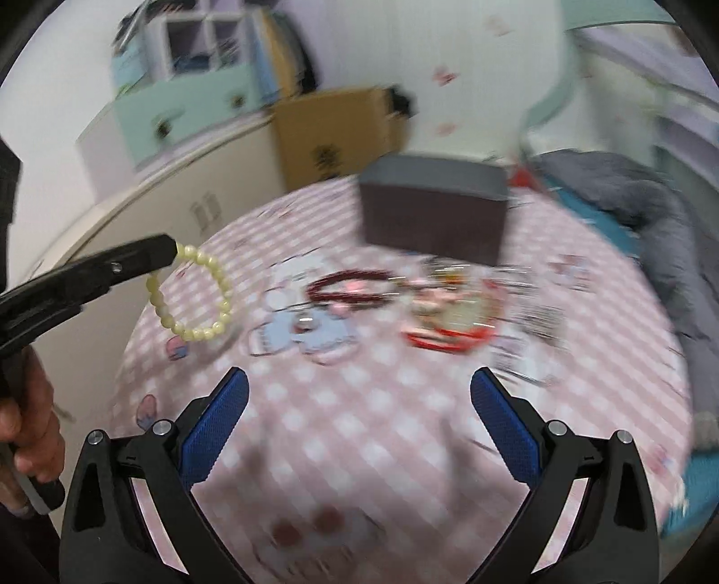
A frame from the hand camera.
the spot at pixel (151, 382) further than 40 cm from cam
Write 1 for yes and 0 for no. 0
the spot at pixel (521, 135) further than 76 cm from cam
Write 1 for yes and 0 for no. 1
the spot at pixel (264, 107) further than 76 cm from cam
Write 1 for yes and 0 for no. 1
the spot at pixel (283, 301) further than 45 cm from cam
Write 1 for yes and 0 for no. 0
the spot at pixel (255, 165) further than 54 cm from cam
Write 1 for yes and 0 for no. 1
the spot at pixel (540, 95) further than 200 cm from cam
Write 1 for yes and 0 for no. 0
